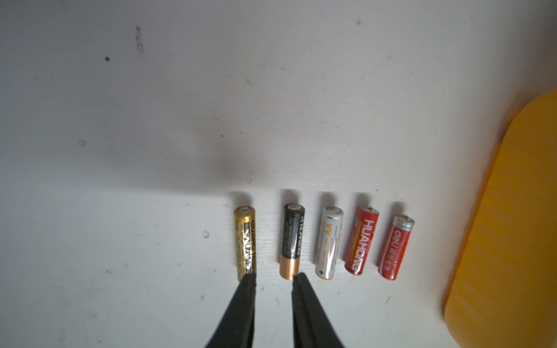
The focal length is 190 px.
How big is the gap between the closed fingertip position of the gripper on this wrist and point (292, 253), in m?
0.035

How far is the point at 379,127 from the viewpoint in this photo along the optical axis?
13.3 cm

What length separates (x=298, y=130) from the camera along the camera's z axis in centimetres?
12.4

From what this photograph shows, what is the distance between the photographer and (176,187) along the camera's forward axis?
11.9 centimetres

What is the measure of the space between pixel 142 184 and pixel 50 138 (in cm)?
4.8

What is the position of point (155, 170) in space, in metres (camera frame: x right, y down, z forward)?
(-0.071, 0.000, 0.114)

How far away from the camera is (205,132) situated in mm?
115

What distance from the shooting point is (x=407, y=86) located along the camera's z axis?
13.0 cm

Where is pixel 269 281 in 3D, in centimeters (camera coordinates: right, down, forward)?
(-0.5, 7.8, 14.7)

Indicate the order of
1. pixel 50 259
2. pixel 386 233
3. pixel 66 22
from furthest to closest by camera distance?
pixel 386 233
pixel 50 259
pixel 66 22

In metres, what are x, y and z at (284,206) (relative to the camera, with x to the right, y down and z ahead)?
(0.006, 0.022, 0.131)

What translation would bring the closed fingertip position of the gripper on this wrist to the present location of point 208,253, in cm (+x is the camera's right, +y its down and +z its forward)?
(-4.6, 0.2, 3.7)

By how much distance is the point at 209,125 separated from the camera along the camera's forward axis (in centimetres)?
11.4

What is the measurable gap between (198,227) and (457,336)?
0.775 feet

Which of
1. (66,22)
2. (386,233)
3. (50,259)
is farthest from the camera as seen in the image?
(386,233)

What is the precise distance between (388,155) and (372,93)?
0.043 m

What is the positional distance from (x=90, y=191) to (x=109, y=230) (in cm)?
2.4

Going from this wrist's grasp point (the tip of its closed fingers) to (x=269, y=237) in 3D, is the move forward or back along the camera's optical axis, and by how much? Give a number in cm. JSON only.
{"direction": "forward", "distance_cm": 4.2}

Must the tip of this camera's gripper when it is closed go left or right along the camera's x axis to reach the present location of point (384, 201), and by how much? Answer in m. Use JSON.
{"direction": "right", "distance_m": 0.082}

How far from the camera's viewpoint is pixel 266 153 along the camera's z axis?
0.406 feet

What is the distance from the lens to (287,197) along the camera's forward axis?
13.3 centimetres

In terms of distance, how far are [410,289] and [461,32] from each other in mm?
191

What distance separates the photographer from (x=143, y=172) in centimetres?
11.4

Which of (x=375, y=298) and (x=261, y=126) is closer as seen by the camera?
(x=261, y=126)

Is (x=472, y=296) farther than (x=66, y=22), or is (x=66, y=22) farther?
(x=472, y=296)

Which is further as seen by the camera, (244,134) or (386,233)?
(386,233)

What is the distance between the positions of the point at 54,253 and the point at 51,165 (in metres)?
0.051
